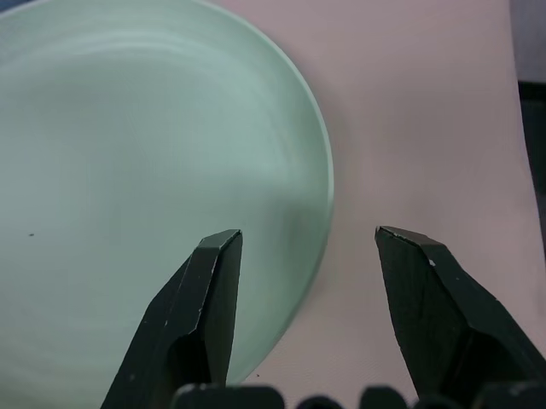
Query: How far from the camera would you say the spot at pixel <212, 271> is? I need it in cm.
Result: 7.3 cm.
Query: Compute the depth of the spot at pixel <49, 44> in camera coordinates. I need it in cm.
Result: 16.6 cm.
Query: Checking: how far is the spot at pixel <274, 265> from my camera right now? I need it in cm.
Result: 13.9 cm.
Query: How much distance separates the camera from the spot at pixel <437, 254>? I need it in cm.
Result: 7.5 cm.
Query: Is the spot at pixel <356, 144> at less than 10 cm from the camera?
Result: No.
